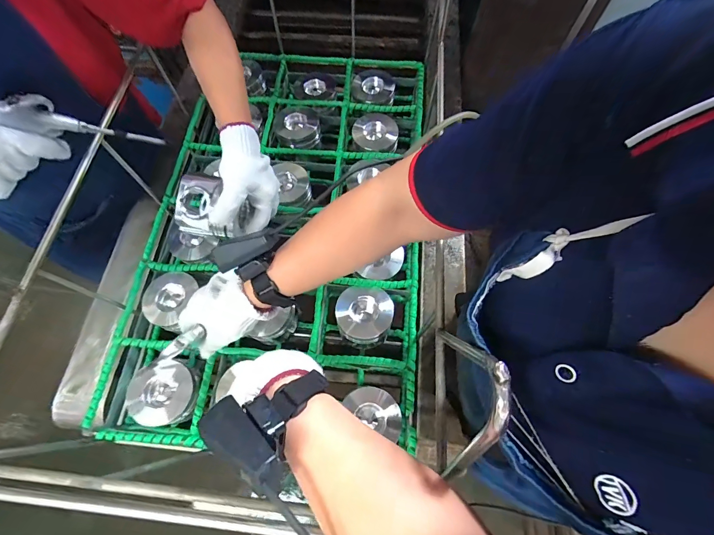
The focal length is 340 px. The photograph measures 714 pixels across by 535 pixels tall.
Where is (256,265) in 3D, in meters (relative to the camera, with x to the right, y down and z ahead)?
(-0.111, -0.002, 0.376)

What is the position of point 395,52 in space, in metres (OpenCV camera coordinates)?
(0.113, -0.631, 1.001)

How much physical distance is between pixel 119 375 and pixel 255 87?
0.654 meters

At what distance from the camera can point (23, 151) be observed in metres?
0.406

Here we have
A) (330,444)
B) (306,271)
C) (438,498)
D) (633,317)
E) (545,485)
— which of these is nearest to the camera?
(633,317)

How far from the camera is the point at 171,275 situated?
0.589 m

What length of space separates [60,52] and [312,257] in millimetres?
433

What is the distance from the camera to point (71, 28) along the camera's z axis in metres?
0.436

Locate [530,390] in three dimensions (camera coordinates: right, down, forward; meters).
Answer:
(0.118, 0.084, 0.232)

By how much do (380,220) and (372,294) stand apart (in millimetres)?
264

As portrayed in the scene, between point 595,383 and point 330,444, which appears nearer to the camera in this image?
point 595,383

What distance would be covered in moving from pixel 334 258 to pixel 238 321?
138 mm

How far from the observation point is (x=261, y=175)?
1.676 ft

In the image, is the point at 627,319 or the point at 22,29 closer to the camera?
the point at 627,319

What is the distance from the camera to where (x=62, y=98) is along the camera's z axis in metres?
0.468

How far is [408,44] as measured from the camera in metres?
0.956

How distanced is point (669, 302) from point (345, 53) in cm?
114.1

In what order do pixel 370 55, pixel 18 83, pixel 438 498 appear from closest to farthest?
pixel 438 498 → pixel 18 83 → pixel 370 55

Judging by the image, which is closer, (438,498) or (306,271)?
(438,498)

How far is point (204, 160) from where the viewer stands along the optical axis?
2.354 feet

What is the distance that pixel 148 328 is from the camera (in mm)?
593

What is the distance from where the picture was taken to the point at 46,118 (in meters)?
0.407

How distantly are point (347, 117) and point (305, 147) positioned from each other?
11.4 centimetres
